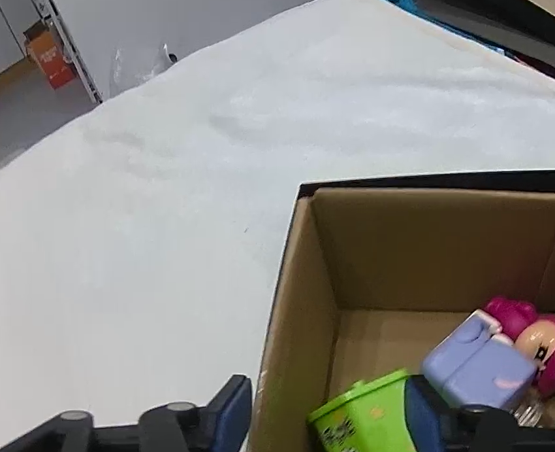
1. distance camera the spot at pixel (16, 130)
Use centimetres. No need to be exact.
Roughly 173 cm.
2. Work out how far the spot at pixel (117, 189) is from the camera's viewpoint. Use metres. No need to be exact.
Roughly 0.44 m.
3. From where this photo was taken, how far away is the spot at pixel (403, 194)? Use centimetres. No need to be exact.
The camera is 20 cm from the spot at pixel (403, 194).
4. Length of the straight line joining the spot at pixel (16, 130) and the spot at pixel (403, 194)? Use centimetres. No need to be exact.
192 cm
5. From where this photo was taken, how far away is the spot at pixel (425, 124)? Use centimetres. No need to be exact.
About 38 cm from the camera.
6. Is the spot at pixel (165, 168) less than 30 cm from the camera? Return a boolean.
false
